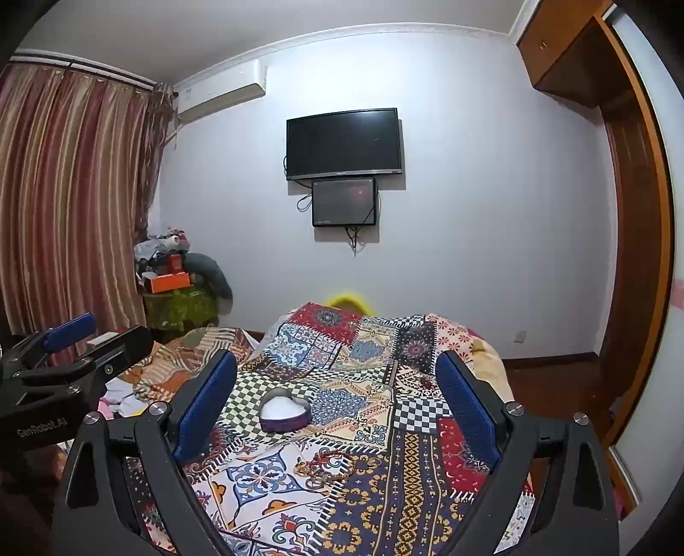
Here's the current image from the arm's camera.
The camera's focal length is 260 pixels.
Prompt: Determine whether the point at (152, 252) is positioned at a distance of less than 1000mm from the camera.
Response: no

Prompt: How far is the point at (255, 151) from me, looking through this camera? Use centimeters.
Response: It's about 169.5cm away.

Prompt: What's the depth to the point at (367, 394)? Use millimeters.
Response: 536mm, roughly.

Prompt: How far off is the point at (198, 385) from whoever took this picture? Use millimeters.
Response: It's 82mm away.

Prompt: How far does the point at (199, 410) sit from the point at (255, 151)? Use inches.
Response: About 77.7in apart.

